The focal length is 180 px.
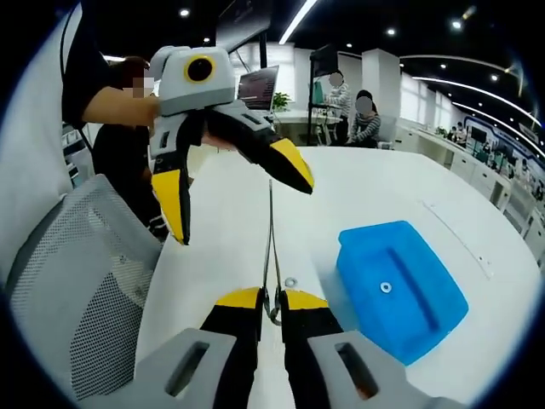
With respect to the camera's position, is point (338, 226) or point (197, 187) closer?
point (338, 226)

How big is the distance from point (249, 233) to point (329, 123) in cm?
223.3

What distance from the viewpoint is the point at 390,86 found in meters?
2.713

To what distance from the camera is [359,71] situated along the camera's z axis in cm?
325.7

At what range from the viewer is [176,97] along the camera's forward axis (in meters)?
0.122

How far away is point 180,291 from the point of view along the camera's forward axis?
0.605 feet

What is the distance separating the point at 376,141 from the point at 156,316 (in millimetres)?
2319

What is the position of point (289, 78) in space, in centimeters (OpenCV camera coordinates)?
(37.2, -306.1, 346.5)

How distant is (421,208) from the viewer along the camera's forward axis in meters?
0.325

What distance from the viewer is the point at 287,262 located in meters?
0.229

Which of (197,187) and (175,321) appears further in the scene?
(197,187)

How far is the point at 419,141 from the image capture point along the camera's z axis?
80.56 inches

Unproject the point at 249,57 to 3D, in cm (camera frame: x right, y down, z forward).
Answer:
(-54.7, -350.5, 308.6)

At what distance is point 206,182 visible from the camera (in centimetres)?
43.4

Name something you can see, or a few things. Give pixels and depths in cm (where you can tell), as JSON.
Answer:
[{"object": "grey mesh chair", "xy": [76, 280]}, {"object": "monitor", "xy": [255, 84], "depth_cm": 73.3}]

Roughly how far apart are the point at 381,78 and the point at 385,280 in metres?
4.383

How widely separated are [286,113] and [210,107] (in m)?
2.545

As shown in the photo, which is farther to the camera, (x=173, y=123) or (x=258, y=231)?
(x=258, y=231)
